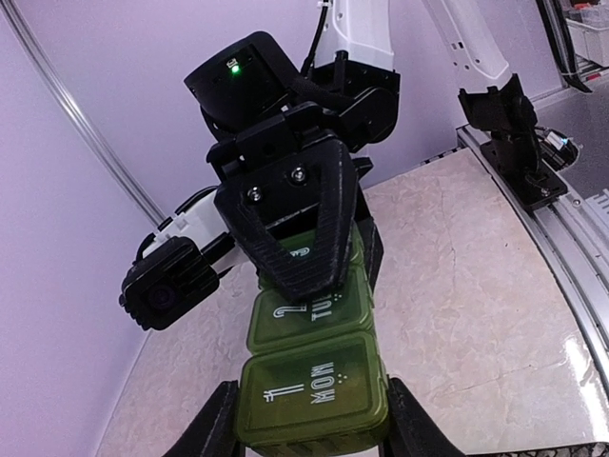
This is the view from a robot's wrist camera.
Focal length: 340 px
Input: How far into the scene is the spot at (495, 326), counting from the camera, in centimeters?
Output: Roughly 28.7 cm.
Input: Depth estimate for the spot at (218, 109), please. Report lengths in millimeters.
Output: Roughly 215 mm.
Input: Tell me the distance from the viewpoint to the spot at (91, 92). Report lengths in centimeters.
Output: Roughly 64.5 cm.
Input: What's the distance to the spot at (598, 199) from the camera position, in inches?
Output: Roughly 12.0 in.
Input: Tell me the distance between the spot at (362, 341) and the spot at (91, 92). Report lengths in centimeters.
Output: Roughly 84.6 cm.
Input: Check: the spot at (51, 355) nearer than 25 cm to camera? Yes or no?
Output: No.
